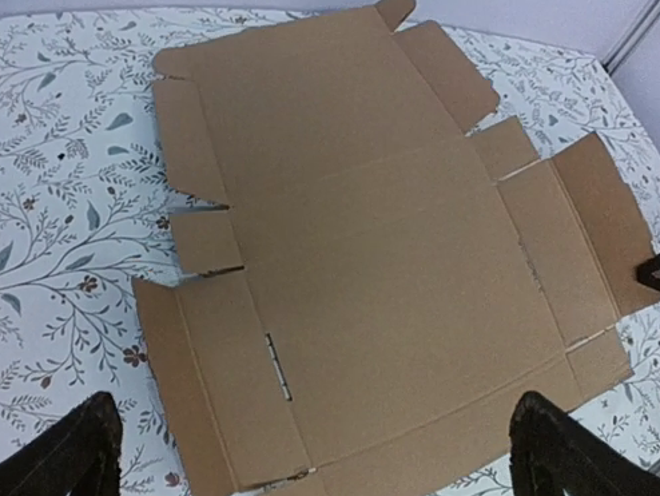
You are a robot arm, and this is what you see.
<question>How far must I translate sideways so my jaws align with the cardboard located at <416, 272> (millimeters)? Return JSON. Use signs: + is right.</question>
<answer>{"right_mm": 90}</answer>
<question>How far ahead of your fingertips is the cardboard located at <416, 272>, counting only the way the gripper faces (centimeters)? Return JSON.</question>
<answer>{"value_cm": 27.1}</answer>
